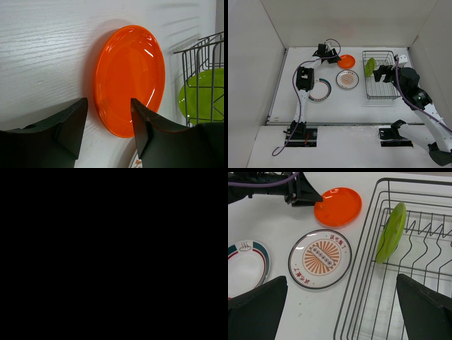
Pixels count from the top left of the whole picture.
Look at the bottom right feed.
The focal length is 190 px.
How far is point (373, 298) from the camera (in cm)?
45.7
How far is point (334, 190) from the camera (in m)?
0.619
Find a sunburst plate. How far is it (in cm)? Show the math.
Position in the image: (320, 258)
Edge pixels: (288, 259), (351, 259)
Span in the image = 351 - 288 = 63 px
Actual span ≈ 17.6 cm
Distance from the camera = focal length × actual span / span in the image = 190 × 17.6 / 63 = 53.1 cm
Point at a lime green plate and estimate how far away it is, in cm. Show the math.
Position in the image: (391, 231)
Edge pixels: (380, 263), (403, 202)
Span in the image = √((403 - 380)² + (263 - 202)²) = 65 px
Actual span ≈ 14.3 cm
Distance from the camera = focal length × actual span / span in the image = 190 × 14.3 / 65 = 41.8 cm
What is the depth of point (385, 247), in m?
0.431
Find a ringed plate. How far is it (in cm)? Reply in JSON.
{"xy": [237, 269], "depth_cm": 55.5}
